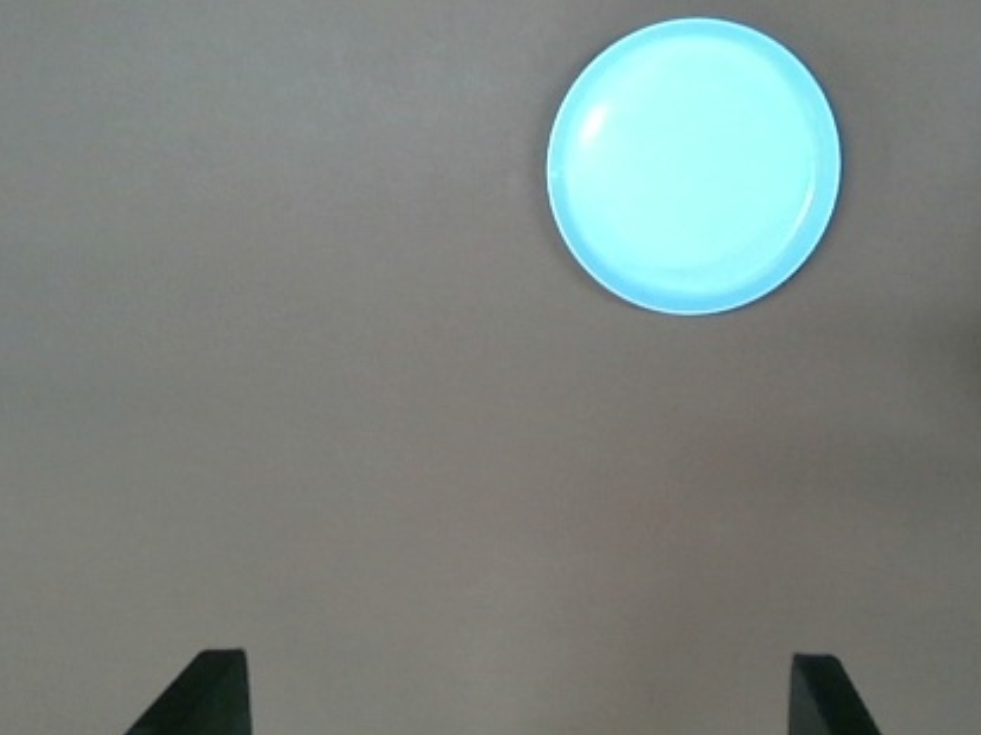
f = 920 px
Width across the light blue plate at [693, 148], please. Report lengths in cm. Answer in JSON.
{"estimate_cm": 18.5}

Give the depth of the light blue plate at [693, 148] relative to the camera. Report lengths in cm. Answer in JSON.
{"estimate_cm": 59.2}

